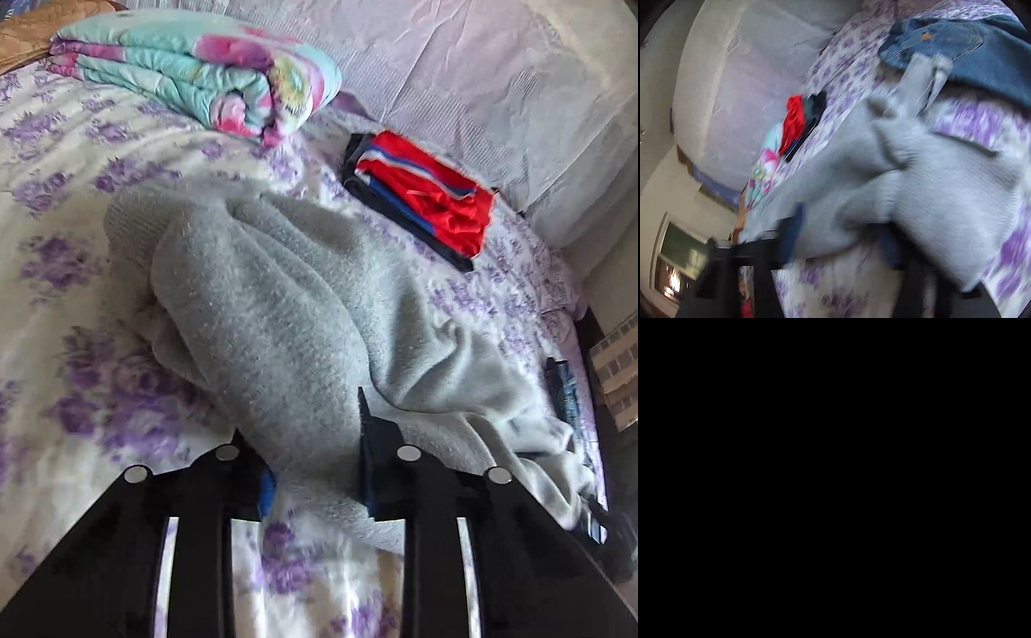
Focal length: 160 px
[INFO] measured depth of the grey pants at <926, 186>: 61 millimeters
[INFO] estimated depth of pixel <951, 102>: 109 millimeters
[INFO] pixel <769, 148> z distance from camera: 768 millimeters
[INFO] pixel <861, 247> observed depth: 131 millimeters
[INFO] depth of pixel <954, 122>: 100 millimeters
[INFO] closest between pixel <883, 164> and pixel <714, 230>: Pixel <883, 164>
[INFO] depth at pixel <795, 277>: 186 millimeters
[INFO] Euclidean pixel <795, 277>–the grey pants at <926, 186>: 238 millimeters
